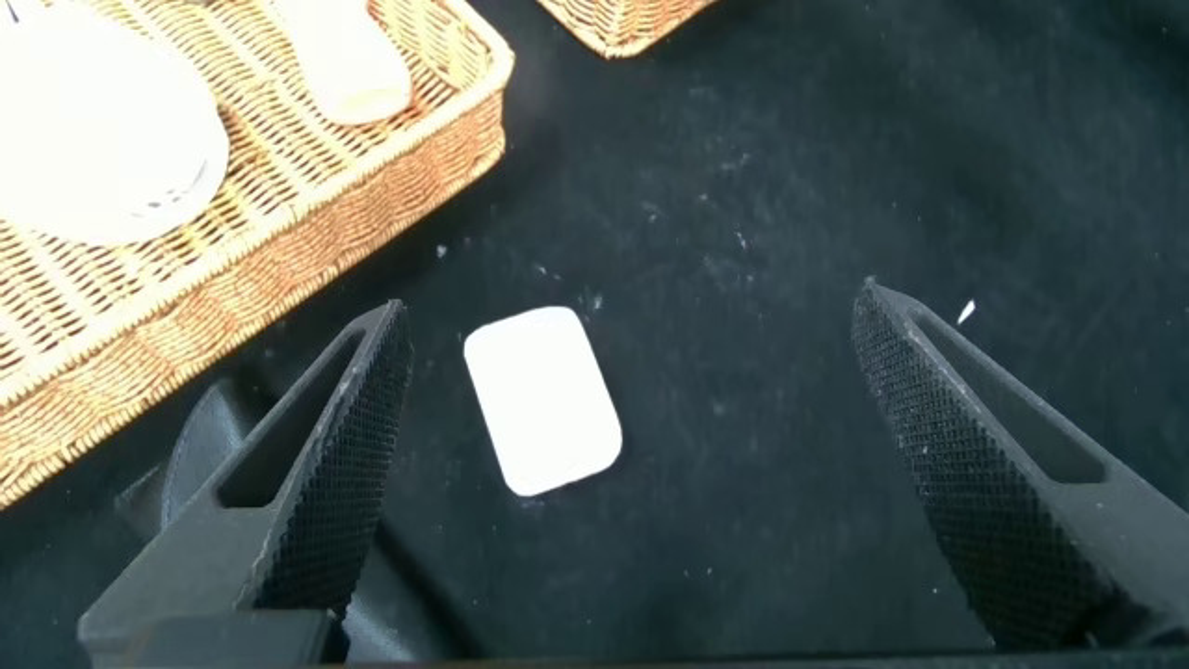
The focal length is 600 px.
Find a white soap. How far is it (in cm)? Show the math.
Location: (547, 406)
Endpoints: (517, 317), (571, 481)
Size in pixels = √((571 − 517)² + (481 − 317)²) = 173 px
True size ≈ 8.4 cm
Depth = focal length × true size ÷ size in pixels = 600 × 8.4 ÷ 173 = 29.1 cm
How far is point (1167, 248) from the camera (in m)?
0.415
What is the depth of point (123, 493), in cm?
26.2
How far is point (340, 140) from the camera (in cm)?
34.0
